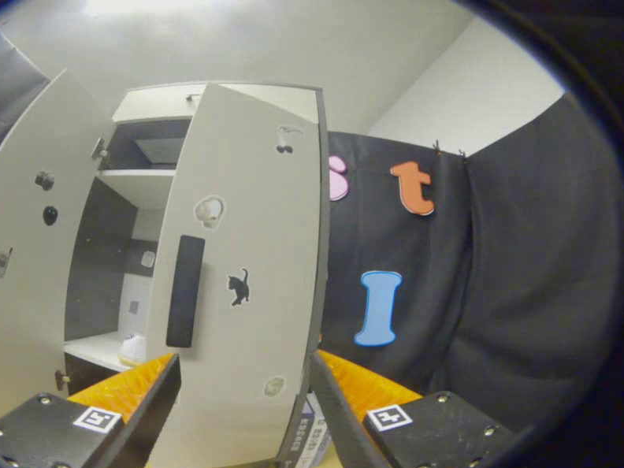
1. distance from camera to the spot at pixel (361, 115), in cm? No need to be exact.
About 223 centimetres
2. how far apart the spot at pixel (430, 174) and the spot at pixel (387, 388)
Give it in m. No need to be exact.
About 1.16 metres
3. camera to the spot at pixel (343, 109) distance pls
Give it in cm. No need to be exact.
About 215 centimetres
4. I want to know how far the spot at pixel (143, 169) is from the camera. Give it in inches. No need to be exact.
About 24 inches
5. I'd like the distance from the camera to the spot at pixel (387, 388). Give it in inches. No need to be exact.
About 4 inches
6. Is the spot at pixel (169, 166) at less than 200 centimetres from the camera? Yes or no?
Yes
